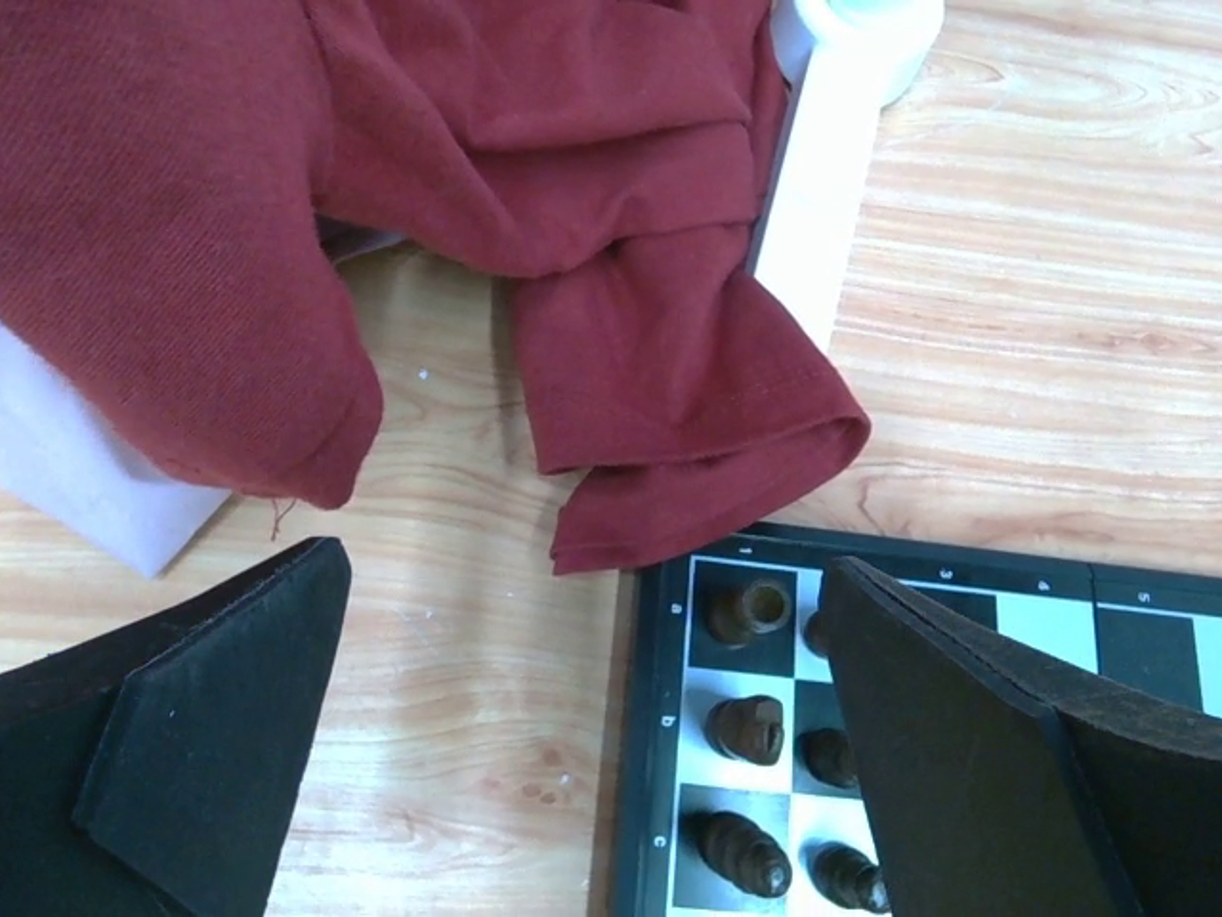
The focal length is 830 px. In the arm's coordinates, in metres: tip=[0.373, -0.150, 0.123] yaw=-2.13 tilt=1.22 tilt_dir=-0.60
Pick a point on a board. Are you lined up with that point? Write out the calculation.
Board: at (1221, 644)
Spot straight below the gripper: (549, 648)
Error right in the image ≈ 0.208 m
Error up in the image ≈ 0.004 m
Image right, in the arm's axes = (cos(yaw), sin(yaw)) = (cos(-2.13), sin(-2.13)) = (-0.531, -0.848)
Image up, in the arm's axes = (-sin(yaw), cos(yaw)) = (0.848, -0.531)
Move = error right × image right + error up × image up = 0.208 × (-0.531, -0.848) + 0.004 × (0.848, -0.531) = (-0.107, -0.179) m
Target = tip + move = (0.373, -0.150) + (-0.107, -0.179) = (0.266, -0.329) m
Length of the move = √((-0.107)² + (-0.179)²) = 0.209 m
Lined up (within 0.02 m)? 0.209 ≥ 0.02, so no
